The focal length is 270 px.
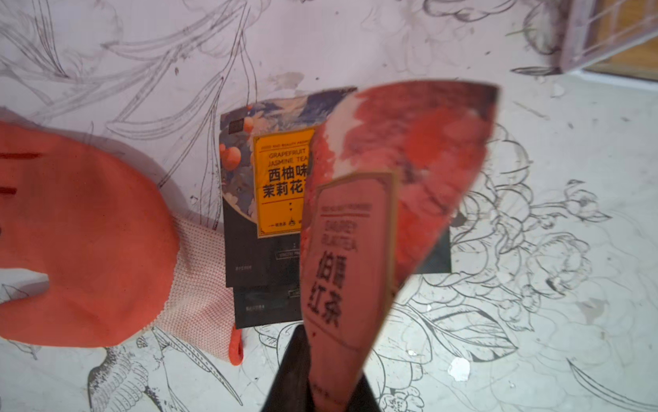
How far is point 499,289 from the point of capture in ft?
0.473

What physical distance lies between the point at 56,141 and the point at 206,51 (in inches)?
4.02

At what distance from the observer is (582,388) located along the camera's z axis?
0.475 ft

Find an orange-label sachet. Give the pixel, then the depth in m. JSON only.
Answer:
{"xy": [275, 178], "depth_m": 0.132}

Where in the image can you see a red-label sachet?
(349, 223)

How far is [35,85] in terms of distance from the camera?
0.158m

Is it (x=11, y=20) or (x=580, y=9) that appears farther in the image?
(x=11, y=20)

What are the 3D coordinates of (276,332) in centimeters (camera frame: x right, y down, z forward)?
(-3.1, 6.8, 15.8)

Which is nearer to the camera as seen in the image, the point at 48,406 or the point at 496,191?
the point at 496,191

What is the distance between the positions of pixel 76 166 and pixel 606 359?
0.978 feet

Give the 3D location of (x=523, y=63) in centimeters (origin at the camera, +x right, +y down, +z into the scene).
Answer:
(9.8, -6.7, 13.3)

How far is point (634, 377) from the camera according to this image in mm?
142

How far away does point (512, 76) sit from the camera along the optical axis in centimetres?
13.4

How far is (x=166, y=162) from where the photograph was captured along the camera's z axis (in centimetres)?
15.5

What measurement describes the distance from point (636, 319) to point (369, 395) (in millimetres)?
160

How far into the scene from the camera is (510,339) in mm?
146

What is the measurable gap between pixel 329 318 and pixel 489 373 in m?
0.129

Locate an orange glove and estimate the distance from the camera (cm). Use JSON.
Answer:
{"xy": [69, 235], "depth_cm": 14.9}

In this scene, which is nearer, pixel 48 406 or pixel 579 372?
pixel 579 372

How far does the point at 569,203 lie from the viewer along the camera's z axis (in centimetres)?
13.7
